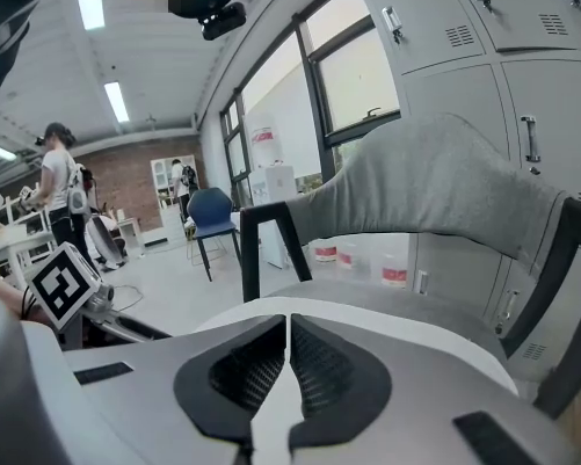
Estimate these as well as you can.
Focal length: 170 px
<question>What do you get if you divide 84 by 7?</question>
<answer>84 divided by 7 is 12.</answer>
<question>At what distance from the camera does the spot near (404, 304) appear?</question>
<answer>Approx. 0.29 m.</answer>
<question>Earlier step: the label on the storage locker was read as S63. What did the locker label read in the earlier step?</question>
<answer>The locker label read S63.</answer>
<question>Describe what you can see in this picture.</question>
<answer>A gripper is in front of a grey chair with black legs in a bright room with lockers, large windows, another chair and people in the background.</answer>
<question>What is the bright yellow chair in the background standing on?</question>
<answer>The floor, but the chair is blue.</answer>
<question>I need to know which is nearer the camera, the surface at (363, 171) or the surface at (183, 91).</question>
<answer>The surface at (363, 171).</answer>
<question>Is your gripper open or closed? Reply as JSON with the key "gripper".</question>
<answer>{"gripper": "nearly closed"}</answer>
